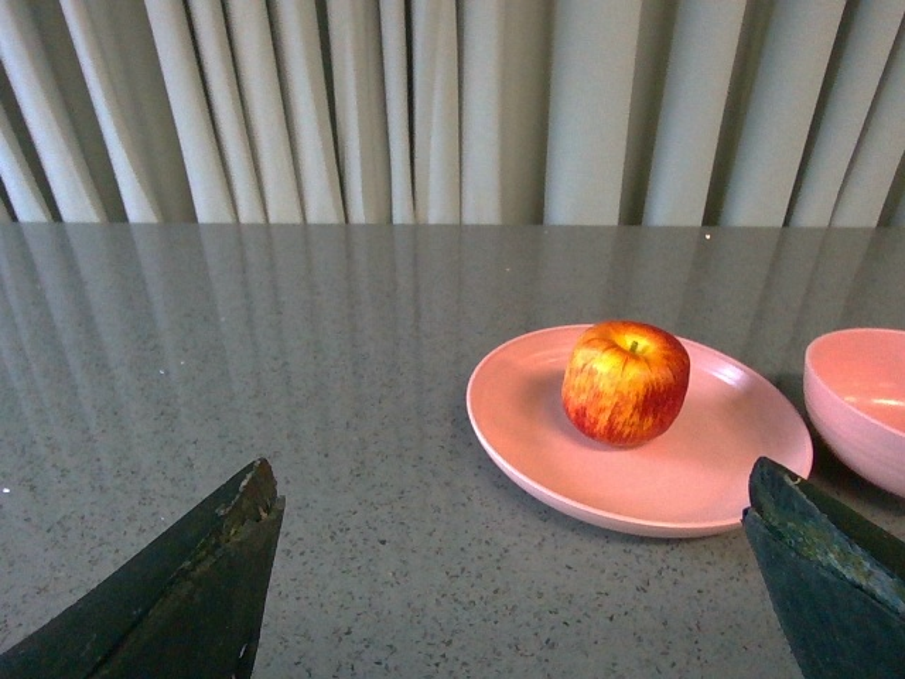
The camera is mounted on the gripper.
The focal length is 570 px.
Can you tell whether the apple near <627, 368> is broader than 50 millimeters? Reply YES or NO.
YES
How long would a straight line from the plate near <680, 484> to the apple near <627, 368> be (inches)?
2.8 inches
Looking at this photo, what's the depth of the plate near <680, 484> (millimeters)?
308 millimeters
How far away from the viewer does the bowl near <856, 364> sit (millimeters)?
359 millimeters
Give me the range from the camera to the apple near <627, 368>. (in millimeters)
300 millimeters
